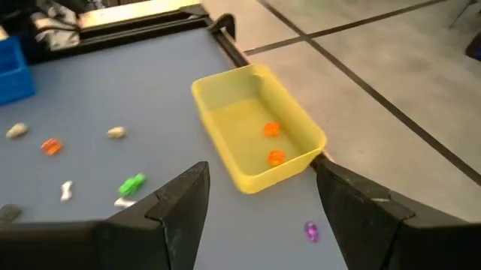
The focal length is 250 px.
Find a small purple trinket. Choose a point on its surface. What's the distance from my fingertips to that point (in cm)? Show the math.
Where the fingertips would meet: pixel (262, 176), depth ~ 10.9 cm
Small purple trinket: pixel (311, 229), depth ~ 30.5 cm
Ahead = object depth - fingertip depth = 30.5 - 10.9 = 19.6 cm
Right of the fingertips ~ 8.0 cm
Down from the fingertips ~ 10.1 cm
Straight-line distance = sqrt(ahead**2 + right**2 + down**2) = sqrt(19.6**2 + 8.0**2 + 10.1**2) = 23.5 cm
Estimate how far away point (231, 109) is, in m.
0.429
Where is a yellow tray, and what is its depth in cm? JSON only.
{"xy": [243, 100], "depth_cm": 44.2}
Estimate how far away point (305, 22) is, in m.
2.282
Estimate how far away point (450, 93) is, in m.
1.698
